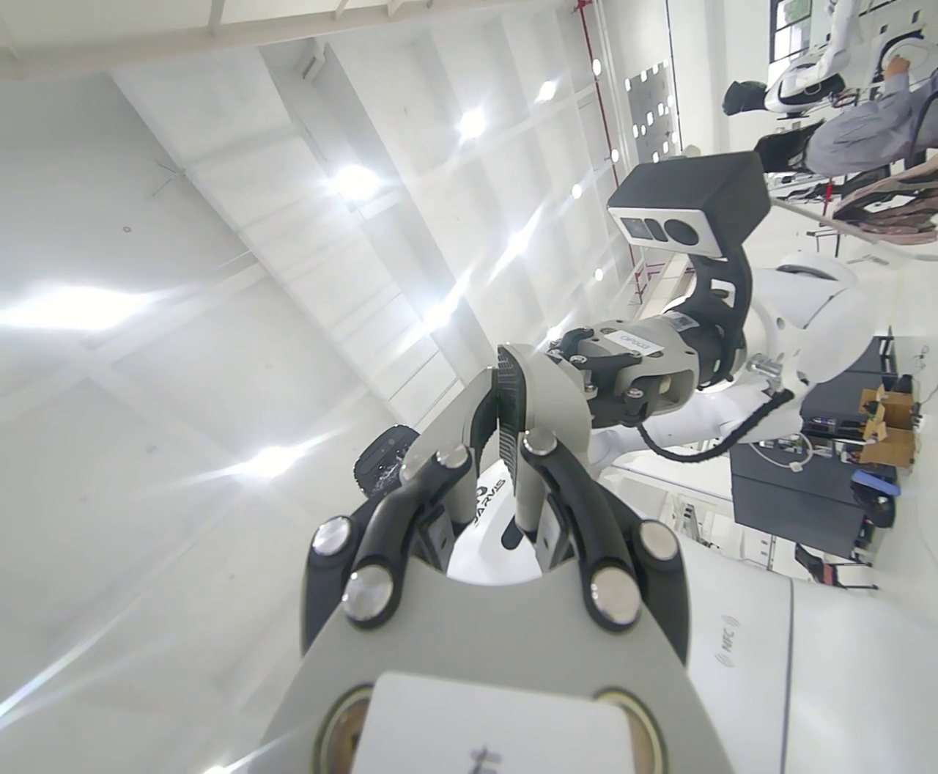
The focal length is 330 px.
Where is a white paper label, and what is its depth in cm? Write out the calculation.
Pixel: (425, 724)
Endpoints: (366, 723), (627, 723)
Apparent size = 627 - 366 = 261 px
Real size ≈ 3.5 cm
Depth = focal length × real size / apparent size = 330 × 3.5 / 261 = 4.4 cm
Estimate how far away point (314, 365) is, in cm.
432.5
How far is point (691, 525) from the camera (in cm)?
590.1
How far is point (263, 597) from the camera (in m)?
3.689
